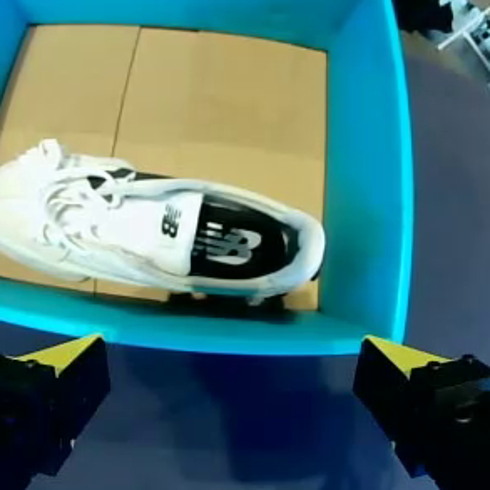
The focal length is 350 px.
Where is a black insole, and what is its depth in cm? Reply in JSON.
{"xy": [241, 245], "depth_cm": 27.5}
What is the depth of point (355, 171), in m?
0.281
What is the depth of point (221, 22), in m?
0.332
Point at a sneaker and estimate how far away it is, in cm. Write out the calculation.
Pixel: (74, 216)
Edge pixels: (134, 283), (161, 178)
Size in the image = √((161 - 134)² + (283 - 178)²) = 108 px
Physical size ≈ 7.0 cm
Distance from the camera = focal length × physical size / size in the image = 350 × 7.0 / 108 = 22.7 cm
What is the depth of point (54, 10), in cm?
30.2
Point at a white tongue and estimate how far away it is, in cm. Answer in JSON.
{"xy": [149, 228], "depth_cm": 21.7}
